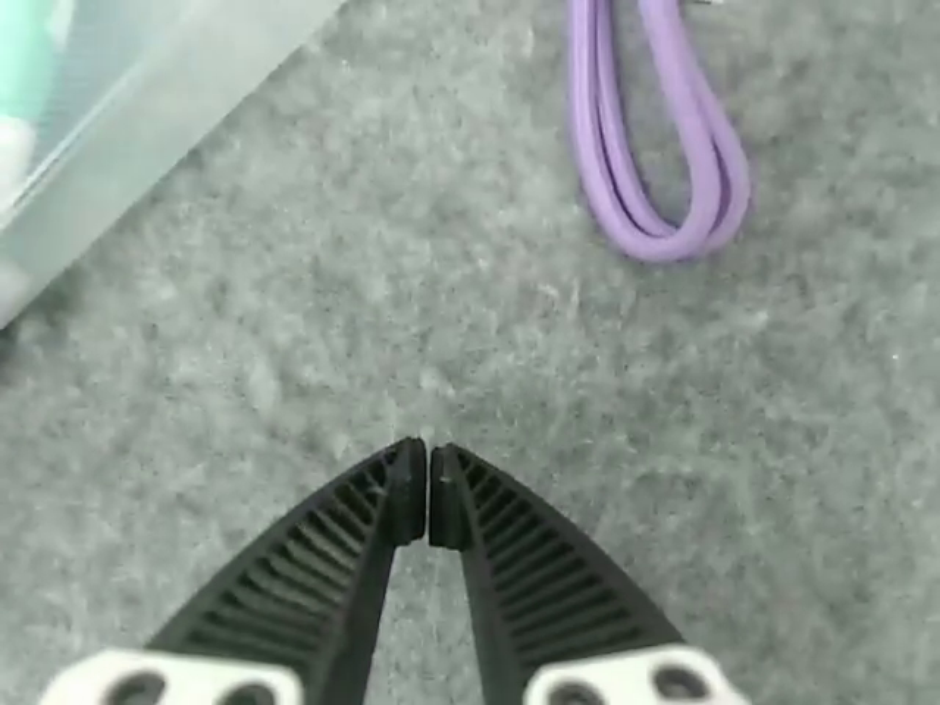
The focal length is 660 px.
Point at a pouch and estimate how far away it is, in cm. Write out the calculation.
Pixel: (146, 87)
Opposite edges: (63, 50), (172, 165)
Size in pixels = √((172 - 63)² + (165 - 50)²) = 158 px
True size ≈ 3.6 cm
Distance = focal length × true size / size in pixels = 660 × 3.6 / 158 = 15.0 cm
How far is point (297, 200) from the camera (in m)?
0.141
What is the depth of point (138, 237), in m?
0.141
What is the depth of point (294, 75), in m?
0.143
